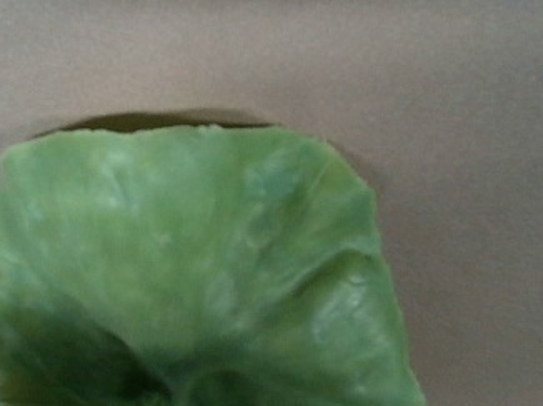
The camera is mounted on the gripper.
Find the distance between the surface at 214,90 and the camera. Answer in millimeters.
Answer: 126 millimeters
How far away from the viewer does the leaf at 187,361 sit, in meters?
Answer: 0.136 meters
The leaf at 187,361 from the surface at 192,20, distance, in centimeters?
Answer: 7.0 centimeters
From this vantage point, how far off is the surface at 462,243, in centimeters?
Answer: 14.5 centimeters
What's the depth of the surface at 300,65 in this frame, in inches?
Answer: 4.9 inches
